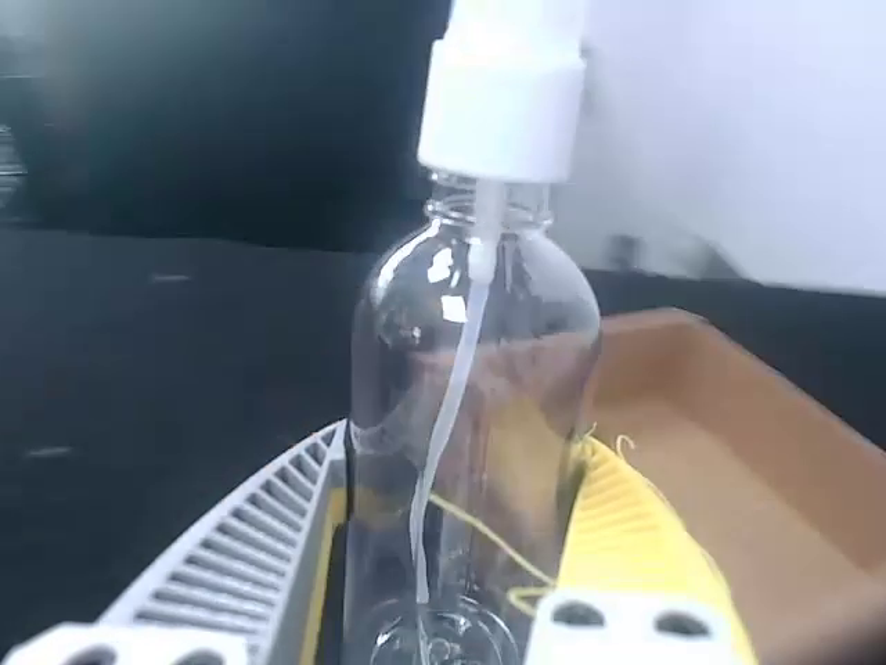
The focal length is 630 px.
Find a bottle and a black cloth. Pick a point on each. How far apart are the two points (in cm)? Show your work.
Bottle: at (475, 349), depth ≈ 9.3 cm
Black cloth: at (168, 363), depth ≈ 32.6 cm
Gap across the image ≈ 14.2 cm
Depth gap = 32.6 − 9.3 = 23.3 cm
Total distance = √(gap across the image² + depth gap²) = √(14.2² + 23.3²) = 27.3 cm
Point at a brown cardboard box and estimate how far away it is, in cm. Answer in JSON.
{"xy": [773, 484], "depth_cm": 29.0}
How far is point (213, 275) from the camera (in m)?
0.402
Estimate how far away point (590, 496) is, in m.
0.105
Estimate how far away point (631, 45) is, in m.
1.509
